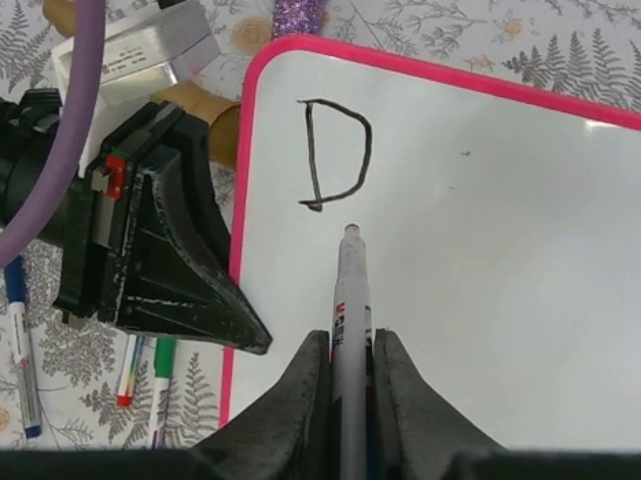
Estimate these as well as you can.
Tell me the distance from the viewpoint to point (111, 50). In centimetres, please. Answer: Approx. 23.1 centimetres
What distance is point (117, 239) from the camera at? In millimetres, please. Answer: Approx. 269 millimetres
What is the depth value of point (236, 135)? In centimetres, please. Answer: Approx. 44.5 centimetres
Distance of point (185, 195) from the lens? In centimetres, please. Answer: Approx. 29.5 centimetres
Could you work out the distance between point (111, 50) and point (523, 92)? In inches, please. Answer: Approx. 6.5 inches
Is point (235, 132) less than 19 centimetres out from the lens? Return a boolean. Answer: False
